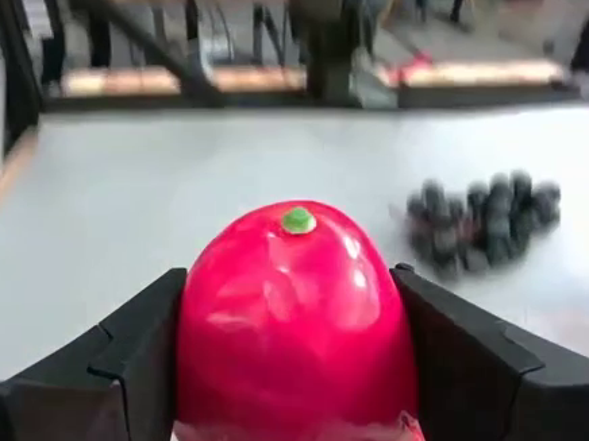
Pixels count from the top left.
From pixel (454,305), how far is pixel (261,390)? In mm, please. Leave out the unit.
39
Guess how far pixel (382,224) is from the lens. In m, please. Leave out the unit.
0.377
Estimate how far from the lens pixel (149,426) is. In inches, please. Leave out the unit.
2.8
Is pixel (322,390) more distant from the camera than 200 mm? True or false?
false
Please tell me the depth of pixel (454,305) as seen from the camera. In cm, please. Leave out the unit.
8.5
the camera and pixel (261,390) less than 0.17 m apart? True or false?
true
